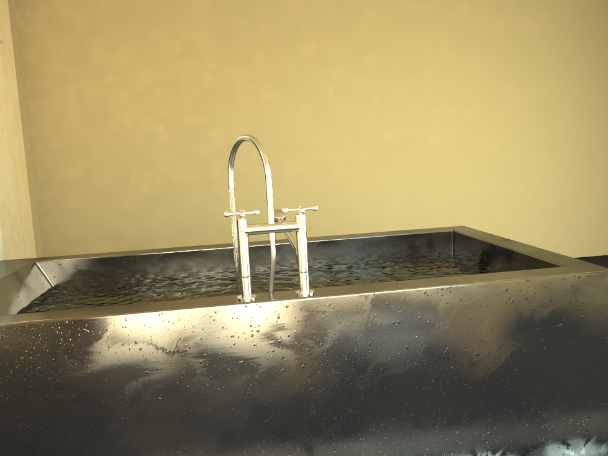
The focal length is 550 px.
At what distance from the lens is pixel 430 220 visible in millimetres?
5072

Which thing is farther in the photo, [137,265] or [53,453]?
[137,265]

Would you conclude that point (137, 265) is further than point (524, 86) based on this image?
No

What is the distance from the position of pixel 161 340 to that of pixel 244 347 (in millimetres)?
224

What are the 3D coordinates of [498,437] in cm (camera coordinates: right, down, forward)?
(58, 62, 166)

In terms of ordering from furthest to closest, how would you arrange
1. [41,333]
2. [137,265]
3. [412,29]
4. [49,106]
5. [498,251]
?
[412,29] → [49,106] → [137,265] → [498,251] → [41,333]

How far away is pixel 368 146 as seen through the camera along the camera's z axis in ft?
16.1

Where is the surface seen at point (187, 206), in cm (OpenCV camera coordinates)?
(-101, -19, 476)

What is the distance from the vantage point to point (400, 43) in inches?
190

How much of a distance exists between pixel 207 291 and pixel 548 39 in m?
4.35

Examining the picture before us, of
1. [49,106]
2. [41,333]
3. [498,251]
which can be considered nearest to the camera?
[41,333]

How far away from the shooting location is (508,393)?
1.64m

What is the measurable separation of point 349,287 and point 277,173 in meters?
3.32

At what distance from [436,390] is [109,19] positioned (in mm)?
4117

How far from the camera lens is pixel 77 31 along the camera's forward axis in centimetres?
446

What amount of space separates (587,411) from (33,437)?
1.59 meters

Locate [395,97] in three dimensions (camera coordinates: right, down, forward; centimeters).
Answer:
(82, -116, 488)

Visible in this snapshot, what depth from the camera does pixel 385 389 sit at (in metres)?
1.59

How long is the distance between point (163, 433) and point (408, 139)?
392 centimetres

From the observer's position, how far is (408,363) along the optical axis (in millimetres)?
1589

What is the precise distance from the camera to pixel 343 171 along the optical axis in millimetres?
4903

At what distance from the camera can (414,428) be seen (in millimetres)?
1618

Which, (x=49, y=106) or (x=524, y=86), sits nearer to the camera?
(x=49, y=106)
